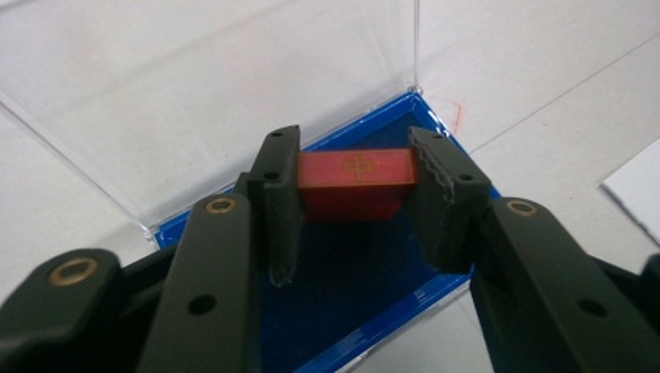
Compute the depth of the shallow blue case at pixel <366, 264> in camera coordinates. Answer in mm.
134

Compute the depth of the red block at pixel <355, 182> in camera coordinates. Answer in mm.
101

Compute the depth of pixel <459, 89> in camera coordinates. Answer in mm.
180

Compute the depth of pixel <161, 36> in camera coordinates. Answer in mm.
191

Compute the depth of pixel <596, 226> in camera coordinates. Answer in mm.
155

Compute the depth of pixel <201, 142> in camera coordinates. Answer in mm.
169

